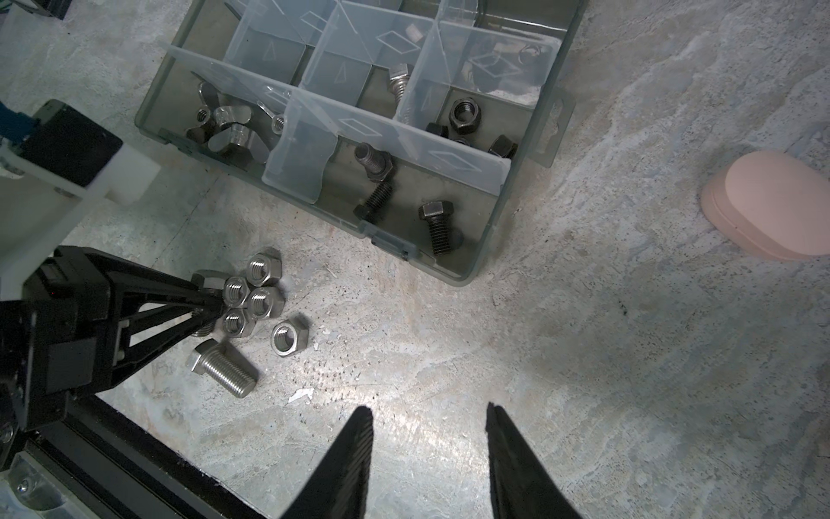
The correct sideways move for the gripper to line up with the silver nut @ (266, 301) is to the left.
To avoid the black nut @ (502, 146), the gripper should sidestep left.
The way the silver nut @ (266, 301) must go, vertically in the frame, to land at the black nut @ (502, 146) is up.
